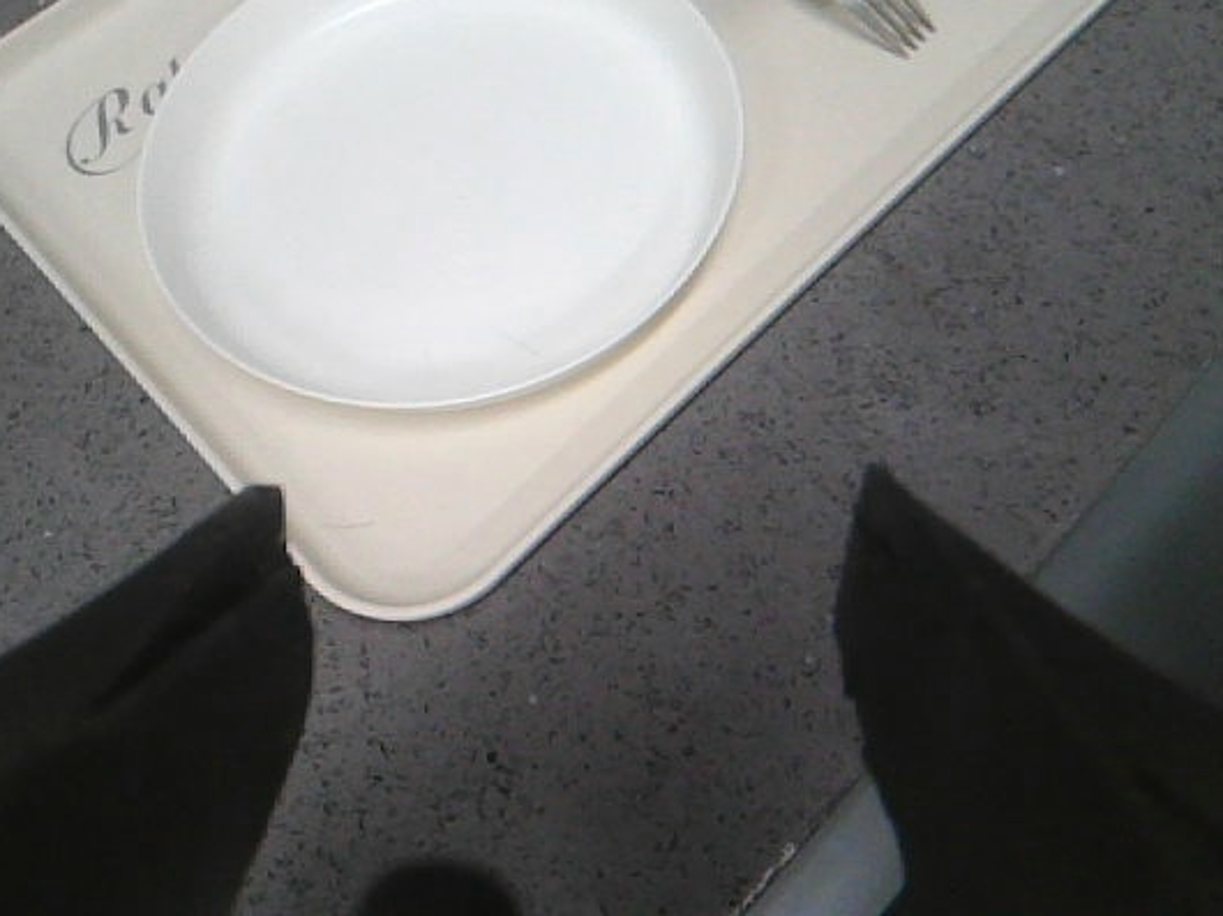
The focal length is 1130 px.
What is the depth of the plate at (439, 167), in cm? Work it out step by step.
Physical size ≈ 18.6 cm
Opposite edges: (141, 166), (739, 166)
Size in pixels = 739 − 141 = 598 px
Depth = focal length × physical size / size in pixels = 1130 × 18.6 / 598 = 35.1 cm
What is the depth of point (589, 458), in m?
0.307
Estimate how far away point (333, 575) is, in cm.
29.7
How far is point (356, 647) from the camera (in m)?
0.289
